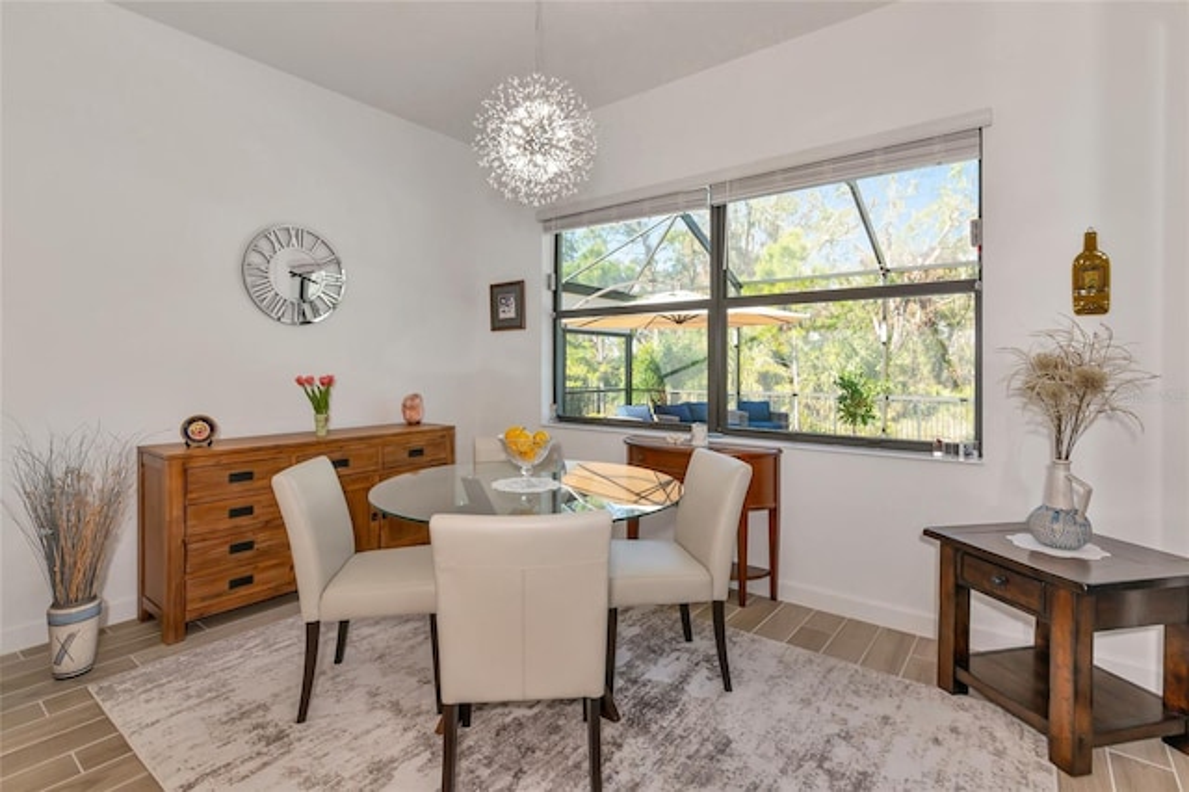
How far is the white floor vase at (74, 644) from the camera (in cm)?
227.5
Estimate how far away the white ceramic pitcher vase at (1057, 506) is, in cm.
197.7
